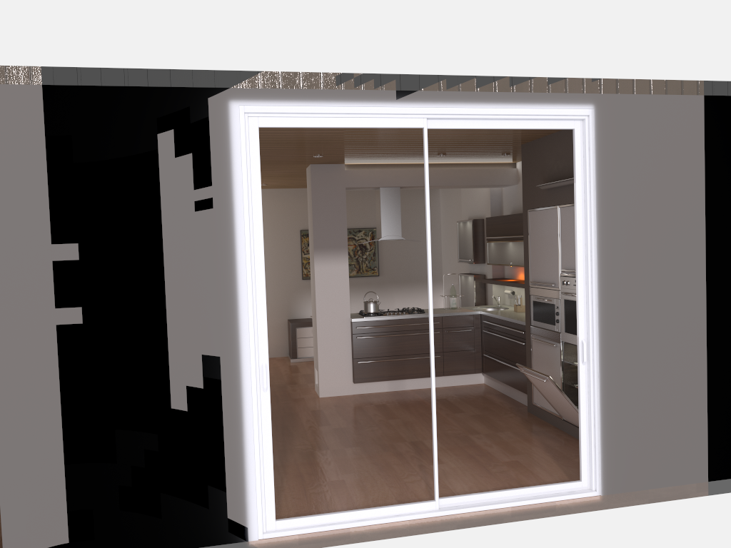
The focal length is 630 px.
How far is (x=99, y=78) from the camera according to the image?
11.6 feet

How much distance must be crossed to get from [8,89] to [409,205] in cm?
759

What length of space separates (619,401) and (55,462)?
11.7ft

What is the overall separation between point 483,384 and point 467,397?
0.71 metres

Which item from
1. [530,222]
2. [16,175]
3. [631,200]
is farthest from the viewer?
[530,222]

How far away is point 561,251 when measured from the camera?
567 cm

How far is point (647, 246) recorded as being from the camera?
430 cm

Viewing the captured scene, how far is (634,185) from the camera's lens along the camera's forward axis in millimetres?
4260

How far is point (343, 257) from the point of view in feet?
24.2

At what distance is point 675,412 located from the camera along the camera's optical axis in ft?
14.4

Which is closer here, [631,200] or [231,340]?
[231,340]

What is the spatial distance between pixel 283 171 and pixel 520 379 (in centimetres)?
376

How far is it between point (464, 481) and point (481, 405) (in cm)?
218

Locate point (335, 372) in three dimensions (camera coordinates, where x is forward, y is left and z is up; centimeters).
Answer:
(740, 35, -116)

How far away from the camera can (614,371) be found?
4282mm

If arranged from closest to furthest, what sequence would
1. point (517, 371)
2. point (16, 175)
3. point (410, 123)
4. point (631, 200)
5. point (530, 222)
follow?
1. point (16, 175)
2. point (410, 123)
3. point (631, 200)
4. point (530, 222)
5. point (517, 371)

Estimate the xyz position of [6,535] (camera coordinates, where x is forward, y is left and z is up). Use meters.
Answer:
(3.53, 2.00, -1.46)

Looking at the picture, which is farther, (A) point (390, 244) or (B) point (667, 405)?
(A) point (390, 244)

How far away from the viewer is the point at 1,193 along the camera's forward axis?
346cm

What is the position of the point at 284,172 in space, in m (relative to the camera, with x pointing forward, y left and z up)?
(7.93, 1.01, 1.27)

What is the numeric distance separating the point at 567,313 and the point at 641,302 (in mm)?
1298

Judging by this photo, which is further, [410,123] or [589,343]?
[589,343]

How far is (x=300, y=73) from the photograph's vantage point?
377 centimetres
